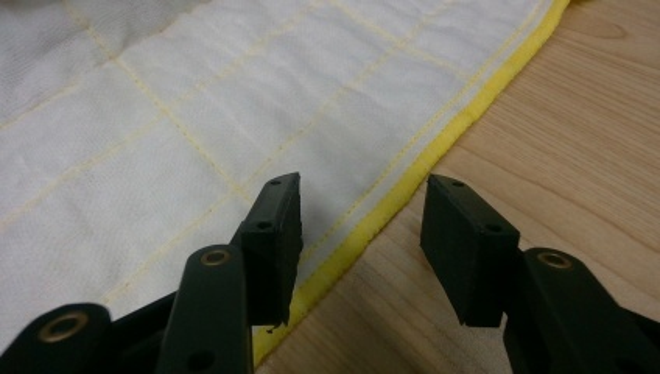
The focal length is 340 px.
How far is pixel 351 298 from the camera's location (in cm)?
10.4

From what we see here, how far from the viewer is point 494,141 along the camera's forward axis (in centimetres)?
12.9

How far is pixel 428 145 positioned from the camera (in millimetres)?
127

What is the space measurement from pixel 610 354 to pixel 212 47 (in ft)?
0.55

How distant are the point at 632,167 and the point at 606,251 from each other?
38 millimetres

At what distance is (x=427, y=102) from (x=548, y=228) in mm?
64

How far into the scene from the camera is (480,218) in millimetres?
71

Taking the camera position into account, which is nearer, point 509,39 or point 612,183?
point 612,183

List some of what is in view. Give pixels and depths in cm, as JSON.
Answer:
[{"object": "yellow hem", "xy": [403, 190], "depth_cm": 11.9}]

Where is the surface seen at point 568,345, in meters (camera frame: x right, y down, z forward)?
(0.034, 0.022, 0.047)

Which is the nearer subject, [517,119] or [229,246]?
[229,246]

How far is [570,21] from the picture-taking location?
0.16m

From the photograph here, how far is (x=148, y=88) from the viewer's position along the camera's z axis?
0.14 m

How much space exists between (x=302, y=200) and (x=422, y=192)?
4.2cm

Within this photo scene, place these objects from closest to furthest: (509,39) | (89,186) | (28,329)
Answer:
(28,329) → (89,186) → (509,39)

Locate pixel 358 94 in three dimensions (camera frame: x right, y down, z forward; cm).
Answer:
(1.2, -3.8, 14.0)

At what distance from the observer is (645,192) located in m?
0.12

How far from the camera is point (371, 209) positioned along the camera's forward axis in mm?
116
